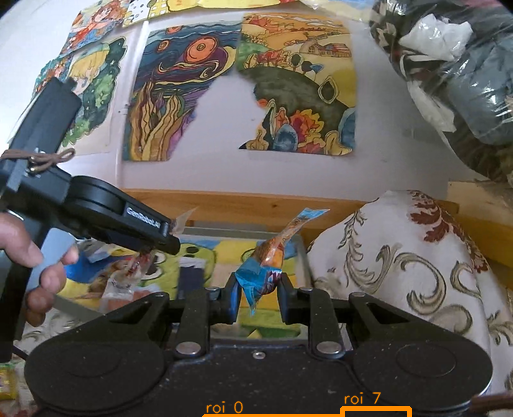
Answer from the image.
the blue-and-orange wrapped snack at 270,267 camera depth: 0.133 m
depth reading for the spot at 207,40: 0.441 m
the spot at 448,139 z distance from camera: 0.284 m
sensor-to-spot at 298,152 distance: 0.472 m
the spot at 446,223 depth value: 0.217 m
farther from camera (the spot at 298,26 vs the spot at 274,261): the spot at 298,26
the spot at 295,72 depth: 0.437 m
